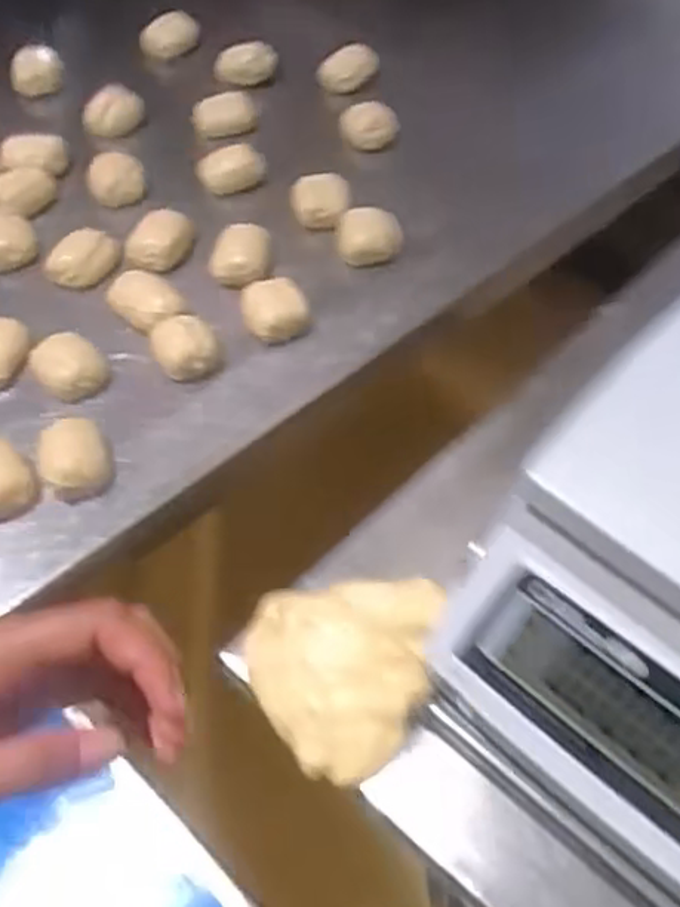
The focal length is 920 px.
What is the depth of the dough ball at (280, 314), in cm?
75.1
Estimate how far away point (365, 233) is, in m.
0.789
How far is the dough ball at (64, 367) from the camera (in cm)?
71.1
